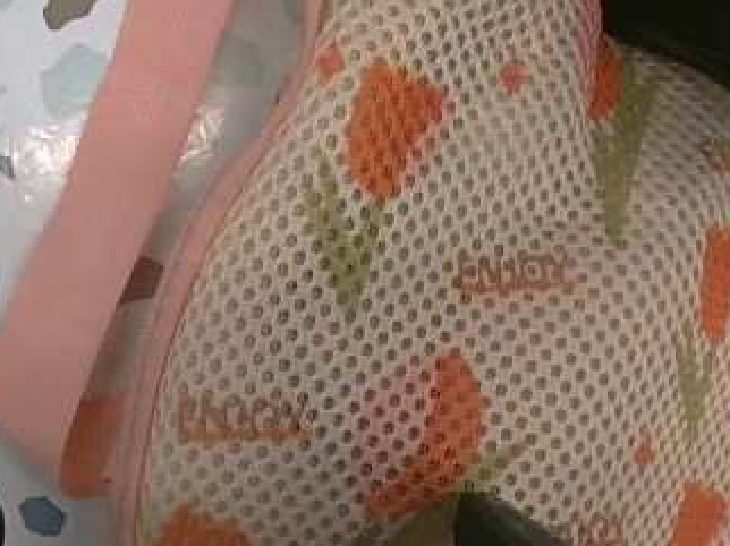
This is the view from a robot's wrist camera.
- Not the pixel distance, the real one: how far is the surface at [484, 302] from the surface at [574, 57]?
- 0.051 m
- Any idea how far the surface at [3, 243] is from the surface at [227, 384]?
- 0.060 m
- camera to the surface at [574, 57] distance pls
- 0.173 m
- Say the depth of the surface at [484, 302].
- 0.157 m
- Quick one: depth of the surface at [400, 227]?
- 0.153 m
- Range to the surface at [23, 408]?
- 0.167 m
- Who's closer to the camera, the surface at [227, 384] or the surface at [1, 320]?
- The surface at [227, 384]
